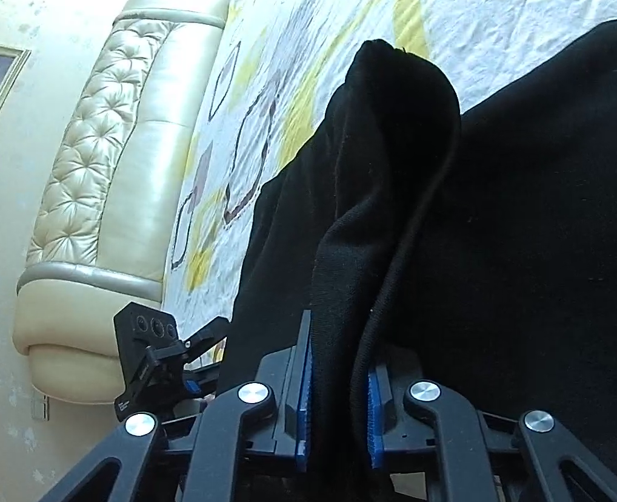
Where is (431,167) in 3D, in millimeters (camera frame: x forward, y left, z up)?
(123, -43, 29)

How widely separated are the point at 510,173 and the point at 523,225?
0.020 meters

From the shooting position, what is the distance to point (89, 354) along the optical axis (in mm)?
890

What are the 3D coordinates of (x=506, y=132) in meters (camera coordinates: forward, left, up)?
(0.119, -0.073, 0.043)

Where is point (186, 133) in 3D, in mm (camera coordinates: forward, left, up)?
(1210, 434, 402)

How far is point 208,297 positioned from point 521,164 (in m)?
0.588

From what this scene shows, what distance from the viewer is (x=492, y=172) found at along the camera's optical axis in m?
0.125

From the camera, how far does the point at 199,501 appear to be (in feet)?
0.162

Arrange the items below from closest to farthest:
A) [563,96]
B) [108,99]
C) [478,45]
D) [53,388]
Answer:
[563,96] → [478,45] → [53,388] → [108,99]

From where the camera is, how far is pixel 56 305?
2.874 feet

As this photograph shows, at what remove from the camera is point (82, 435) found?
1143mm

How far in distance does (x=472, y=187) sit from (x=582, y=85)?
0.194ft

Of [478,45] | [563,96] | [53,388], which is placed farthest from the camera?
[53,388]

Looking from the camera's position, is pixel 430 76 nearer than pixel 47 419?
Yes

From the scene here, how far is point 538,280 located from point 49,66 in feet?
6.306

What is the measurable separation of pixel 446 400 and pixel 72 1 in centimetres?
224.7

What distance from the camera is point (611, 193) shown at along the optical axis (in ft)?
0.290

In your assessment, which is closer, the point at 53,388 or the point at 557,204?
the point at 557,204

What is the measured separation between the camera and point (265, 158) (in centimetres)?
50.0

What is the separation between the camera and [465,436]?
62 mm

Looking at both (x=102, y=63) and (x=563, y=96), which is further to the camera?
(x=102, y=63)

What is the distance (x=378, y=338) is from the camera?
0.316ft
